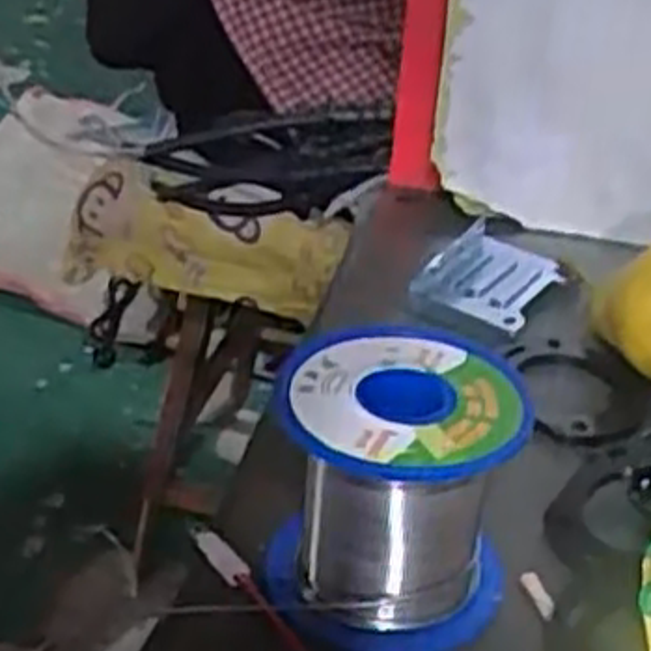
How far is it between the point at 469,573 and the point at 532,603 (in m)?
0.023

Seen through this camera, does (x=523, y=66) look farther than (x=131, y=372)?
No

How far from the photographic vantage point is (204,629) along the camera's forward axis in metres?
0.314

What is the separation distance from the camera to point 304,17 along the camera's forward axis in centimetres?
101.4

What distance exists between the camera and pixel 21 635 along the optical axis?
50.87 inches

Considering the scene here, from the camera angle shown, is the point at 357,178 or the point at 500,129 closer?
the point at 500,129

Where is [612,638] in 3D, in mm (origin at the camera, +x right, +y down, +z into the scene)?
(77, 84, 316)

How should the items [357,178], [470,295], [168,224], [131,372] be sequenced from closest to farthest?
[470,295]
[357,178]
[168,224]
[131,372]

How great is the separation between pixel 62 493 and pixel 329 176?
1062mm

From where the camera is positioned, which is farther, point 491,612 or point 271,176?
point 271,176

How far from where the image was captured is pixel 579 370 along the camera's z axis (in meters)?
0.436

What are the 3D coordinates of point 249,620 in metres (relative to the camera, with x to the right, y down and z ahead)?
(-0.020, 0.077, 0.313)

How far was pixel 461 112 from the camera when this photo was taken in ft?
1.693

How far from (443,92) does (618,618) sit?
10.55 inches

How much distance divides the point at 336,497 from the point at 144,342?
5.067 ft

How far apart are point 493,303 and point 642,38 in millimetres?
125

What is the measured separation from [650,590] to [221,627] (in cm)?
11.3

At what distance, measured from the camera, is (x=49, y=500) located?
1.526 m

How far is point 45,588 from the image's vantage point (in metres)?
1.366

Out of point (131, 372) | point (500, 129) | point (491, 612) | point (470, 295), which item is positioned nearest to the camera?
point (491, 612)

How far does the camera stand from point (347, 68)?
1.034 metres

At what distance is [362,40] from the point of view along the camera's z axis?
1021 millimetres

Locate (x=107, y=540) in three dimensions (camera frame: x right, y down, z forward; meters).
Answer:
(-0.260, 0.255, 1.431)
